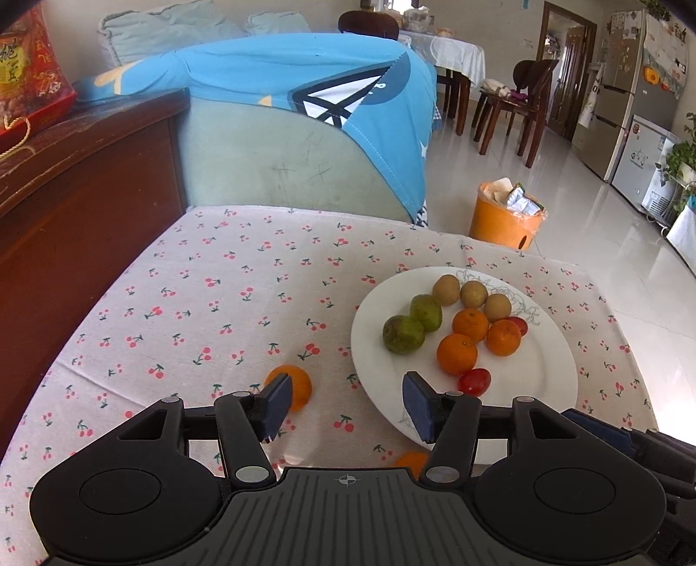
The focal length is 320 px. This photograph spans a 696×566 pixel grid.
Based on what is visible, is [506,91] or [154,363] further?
[506,91]

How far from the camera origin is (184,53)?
0.931 feet

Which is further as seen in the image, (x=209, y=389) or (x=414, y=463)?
(x=209, y=389)

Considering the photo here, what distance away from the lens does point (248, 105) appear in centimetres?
31.7

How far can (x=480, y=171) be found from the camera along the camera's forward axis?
5.314 feet

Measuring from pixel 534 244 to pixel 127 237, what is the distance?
1.232 metres

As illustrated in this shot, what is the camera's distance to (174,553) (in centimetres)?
3.6

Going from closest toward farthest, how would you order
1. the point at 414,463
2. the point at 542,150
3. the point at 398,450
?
the point at 414,463 → the point at 398,450 → the point at 542,150

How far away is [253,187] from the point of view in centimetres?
39.1

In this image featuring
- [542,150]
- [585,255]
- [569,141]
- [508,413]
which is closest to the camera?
[508,413]

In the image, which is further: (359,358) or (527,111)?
(527,111)

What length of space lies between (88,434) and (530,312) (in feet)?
1.328

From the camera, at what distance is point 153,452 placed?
61 millimetres

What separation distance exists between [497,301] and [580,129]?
3.821 m

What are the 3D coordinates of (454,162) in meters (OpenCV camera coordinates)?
(0.599, -0.792, 1.665)

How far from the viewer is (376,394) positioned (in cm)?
21.7

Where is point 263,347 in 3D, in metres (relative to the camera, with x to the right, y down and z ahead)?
(-0.068, 0.036, 0.250)

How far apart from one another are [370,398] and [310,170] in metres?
0.274

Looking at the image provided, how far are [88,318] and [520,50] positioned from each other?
5.022m

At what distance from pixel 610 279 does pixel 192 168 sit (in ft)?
4.622

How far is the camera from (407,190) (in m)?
0.366

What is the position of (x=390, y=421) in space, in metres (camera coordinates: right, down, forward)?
(0.027, 0.078, 0.201)

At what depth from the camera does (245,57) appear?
276 mm
